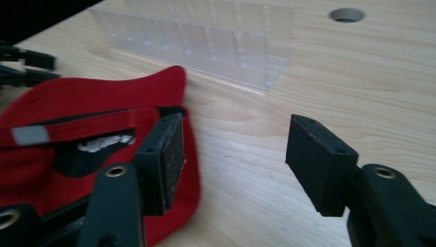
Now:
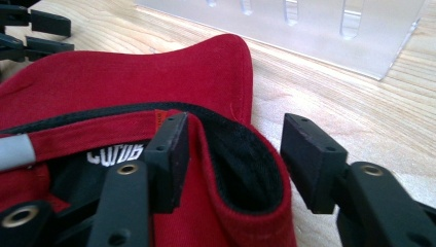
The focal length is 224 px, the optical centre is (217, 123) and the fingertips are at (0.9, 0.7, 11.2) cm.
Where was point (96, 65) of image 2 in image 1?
[83, 86]
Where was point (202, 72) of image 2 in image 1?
[158, 89]
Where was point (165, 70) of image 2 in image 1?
[134, 90]
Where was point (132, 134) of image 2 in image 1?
[113, 126]
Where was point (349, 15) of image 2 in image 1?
[241, 53]
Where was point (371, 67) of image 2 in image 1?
[260, 82]
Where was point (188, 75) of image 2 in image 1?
[150, 92]
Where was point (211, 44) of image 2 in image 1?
[165, 72]
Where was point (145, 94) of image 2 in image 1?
[120, 104]
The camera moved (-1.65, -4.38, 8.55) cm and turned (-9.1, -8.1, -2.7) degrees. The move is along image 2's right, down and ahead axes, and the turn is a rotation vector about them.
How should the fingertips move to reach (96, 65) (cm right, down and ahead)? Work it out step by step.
Match in image 1: (83, 86)
Lens distortion: small
With the camera's turn undone = (83, 86) rotated by (9.1, 8.1, 2.7) degrees = (121, 47)
Disparity in x = 121 - 96 = 25 px
Pixels from centre = 121 - 217 = -96 px
Depth = (focal length * move right - pixels from centre * move ahead) / disparity = (224 * (-1.65) - (-96) * 8.55) / 25 = (-369.6 - (-820.8)) / 25 = 451.2 / 25 = 18.0 cm
Right of the camera = (x - centre x) * depth / focal length = (96 - 217) * 18.0 / 224 = -9.7 cm
Down from the camera = (y - centre y) * depth / focal length = (65 - 123) * 18.0 / 224 = -4.7 cm
Offset = (right, down, depth) - fingertips = (-9.7, -4.7, 18.0) - (0.9, 0.7, 11.2) = (-10.6, -5.4, 6.8) cm
Between the fingers? no
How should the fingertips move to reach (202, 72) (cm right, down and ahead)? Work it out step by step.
Match in image 1: (158, 89)
Lens distortion: small
With the camera's turn undone = (158, 89) rotated by (9.1, 8.1, 2.7) degrees = (192, 51)
Disparity in y = 51 - 72 = -21 px
Pixels from centre = 51 - 123 = -72 px
Depth = (focal length * move down - pixels from centre * move ahead) / disparity = (224 * (-4.38) - (-72) * 8.55) / (-21) = (-981.12 - (-615.6)) / (-21) = -365.52 / (-21) = 17.4 cm
Right of the camera = (x - centre x) * depth / focal length = (202 - 217) * 17.4 / 224 = -1.2 cm
Down from the camera = (y - centre y) * depth / focal length = (72 - 123) * 17.4 / 224 = -4.0 cm
Offset = (right, down, depth) - fingertips = (-1.2, -4.0, 17.4) - (0.9, 0.7, 11.2) = (-2.1, -4.7, 6.2) cm
Between the fingers? no
